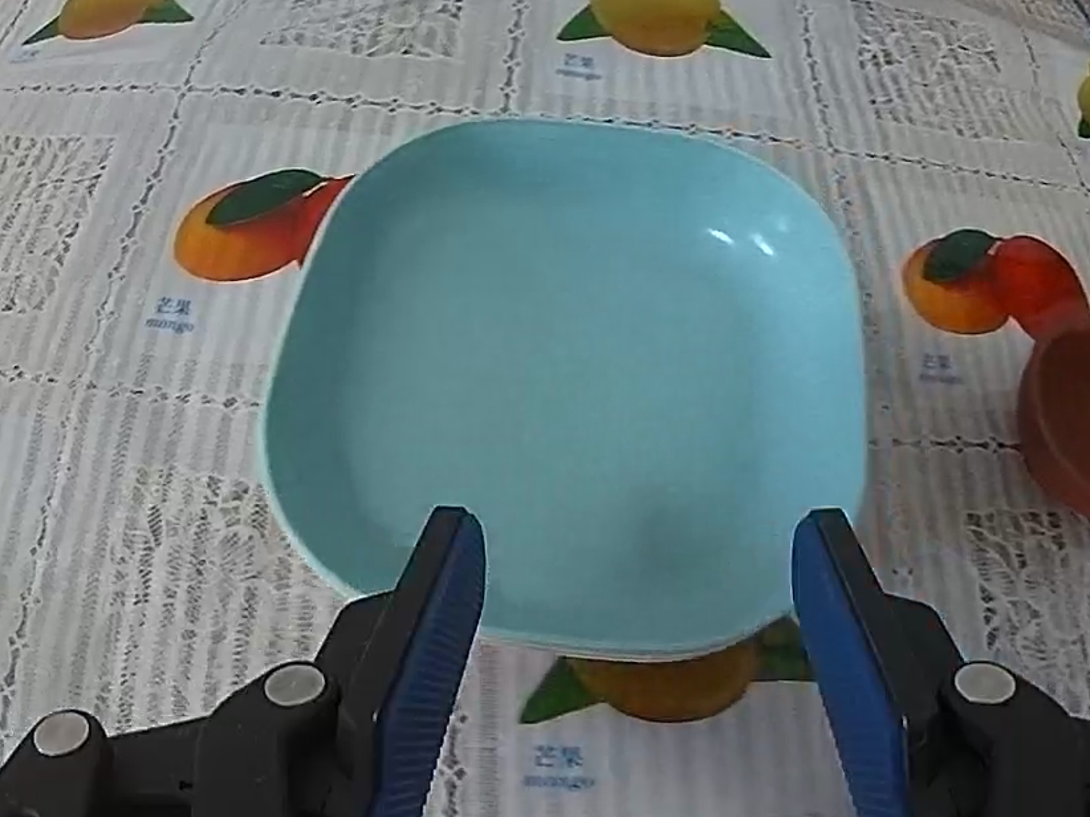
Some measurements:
> In this image, is the blue plate @ (596, 337) narrower than 32 cm?
A) No
B) Yes
B
> Give the depth of the blue plate @ (596, 337) relative to the camera.
A) 39.6 cm
B) 23.2 cm
C) 13.6 cm
B
